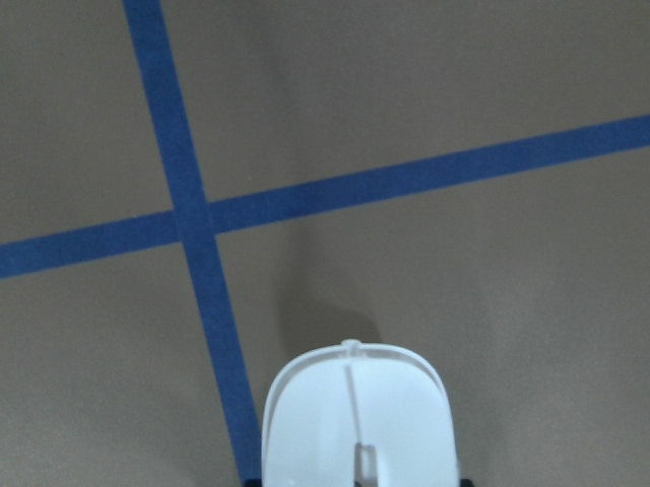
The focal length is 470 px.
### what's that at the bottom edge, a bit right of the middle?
it looks like a computer mouse.

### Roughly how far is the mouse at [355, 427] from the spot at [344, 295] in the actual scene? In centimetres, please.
4.2 cm

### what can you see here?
a white mouse, blue lines, a grey surface

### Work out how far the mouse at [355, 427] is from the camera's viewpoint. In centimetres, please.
14.5 cm

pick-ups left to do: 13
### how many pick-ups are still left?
there are 13 pick-ups left.

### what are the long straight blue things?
crossing lines, maybe tape

